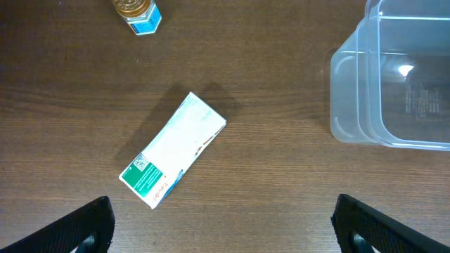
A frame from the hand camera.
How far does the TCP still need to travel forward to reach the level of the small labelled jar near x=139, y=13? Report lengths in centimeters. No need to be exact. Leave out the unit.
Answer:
21
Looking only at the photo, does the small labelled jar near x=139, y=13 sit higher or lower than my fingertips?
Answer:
higher
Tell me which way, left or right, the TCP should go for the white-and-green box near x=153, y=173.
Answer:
left
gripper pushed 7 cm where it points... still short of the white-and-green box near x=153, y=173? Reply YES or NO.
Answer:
YES
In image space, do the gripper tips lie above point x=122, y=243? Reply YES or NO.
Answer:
YES
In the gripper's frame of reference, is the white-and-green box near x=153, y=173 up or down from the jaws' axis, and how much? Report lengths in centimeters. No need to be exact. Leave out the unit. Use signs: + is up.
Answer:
-7
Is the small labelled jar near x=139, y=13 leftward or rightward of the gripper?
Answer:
left
